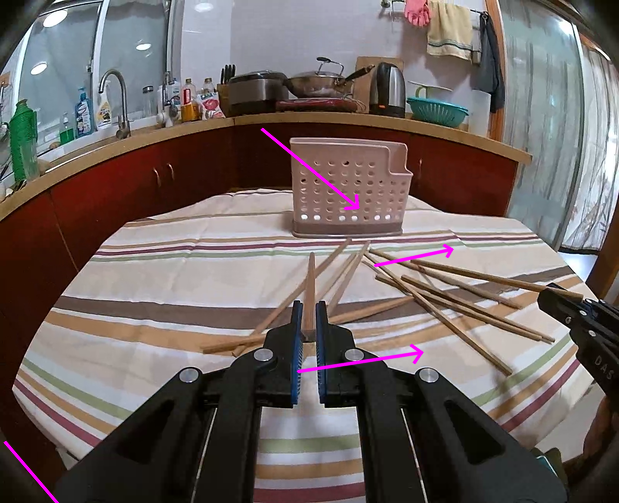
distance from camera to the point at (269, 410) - 15 cm
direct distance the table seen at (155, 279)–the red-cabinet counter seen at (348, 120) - 69 cm
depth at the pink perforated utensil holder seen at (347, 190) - 33 cm
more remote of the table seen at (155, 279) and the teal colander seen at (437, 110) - The teal colander
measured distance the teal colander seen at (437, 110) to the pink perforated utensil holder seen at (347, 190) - 78 cm
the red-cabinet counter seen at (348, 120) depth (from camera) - 68 cm
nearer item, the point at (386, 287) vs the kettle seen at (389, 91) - The point at (386, 287)
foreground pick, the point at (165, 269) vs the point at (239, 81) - The point at (165, 269)
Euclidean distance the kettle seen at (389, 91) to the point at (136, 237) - 89 cm
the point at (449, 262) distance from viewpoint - 31 cm
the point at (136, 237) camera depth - 38 cm
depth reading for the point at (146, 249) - 34 cm
